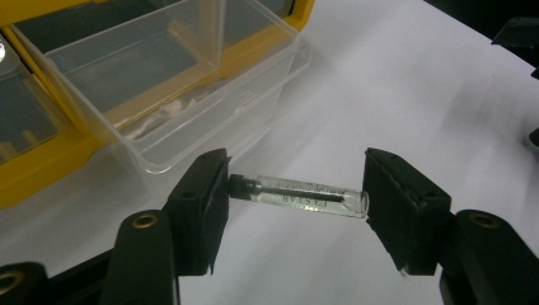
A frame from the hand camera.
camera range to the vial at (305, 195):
8.7 centimetres
